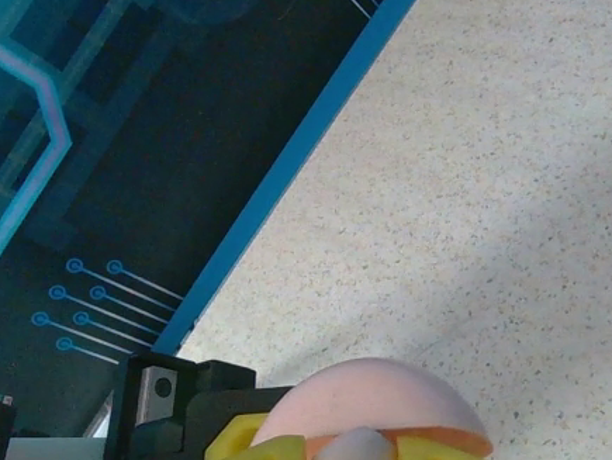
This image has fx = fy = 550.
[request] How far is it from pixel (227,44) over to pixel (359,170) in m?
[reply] I'd say 0.228 metres.
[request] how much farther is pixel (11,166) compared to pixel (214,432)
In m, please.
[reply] 0.452 metres farther.
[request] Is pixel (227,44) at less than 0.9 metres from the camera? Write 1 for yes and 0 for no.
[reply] 1
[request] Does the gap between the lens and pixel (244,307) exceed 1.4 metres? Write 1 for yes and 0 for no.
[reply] 0
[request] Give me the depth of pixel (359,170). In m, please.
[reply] Depth: 0.555 metres.
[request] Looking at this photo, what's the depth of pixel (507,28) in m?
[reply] Around 0.497 metres.
